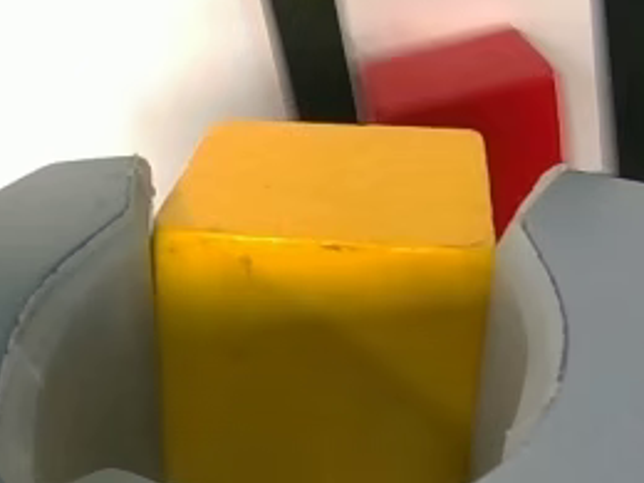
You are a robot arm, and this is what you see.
Q1. What depth would a depth sensor at the camera report for point [68, 112] (centimeters)? Tell me briefly.
A1. Looks like 25.8 centimetres.

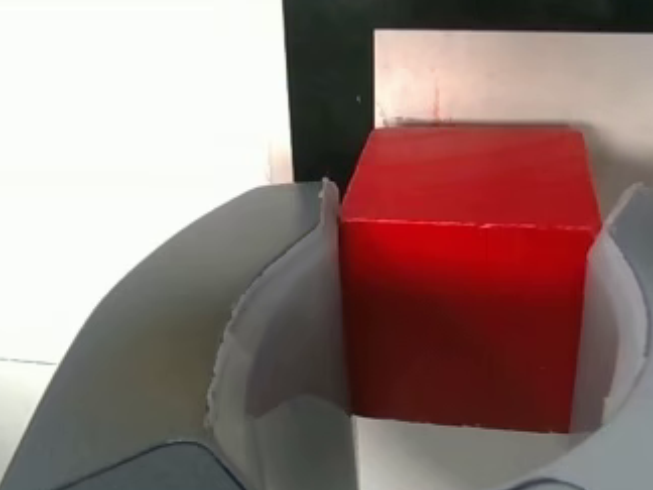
Q2. What depth would a depth sensor at the camera report for the red cube at pixel [468, 303] (centimeters)? Tell me briefly.
A2. Looks like 11.7 centimetres.

